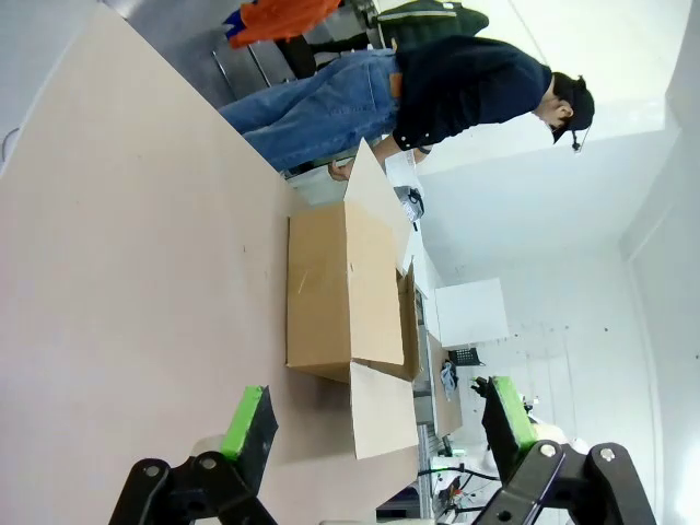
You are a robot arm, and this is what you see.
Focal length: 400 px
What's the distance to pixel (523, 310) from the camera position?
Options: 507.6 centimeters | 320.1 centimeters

320.1 centimeters

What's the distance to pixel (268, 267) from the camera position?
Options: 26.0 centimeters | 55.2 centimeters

55.2 centimeters

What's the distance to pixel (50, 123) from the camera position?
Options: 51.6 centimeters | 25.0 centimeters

25.0 centimeters

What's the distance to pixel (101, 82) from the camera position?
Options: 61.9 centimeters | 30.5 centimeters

30.5 centimeters

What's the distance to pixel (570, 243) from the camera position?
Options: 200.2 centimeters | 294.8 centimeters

294.8 centimeters

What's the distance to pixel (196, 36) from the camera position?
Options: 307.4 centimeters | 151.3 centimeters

151.3 centimeters

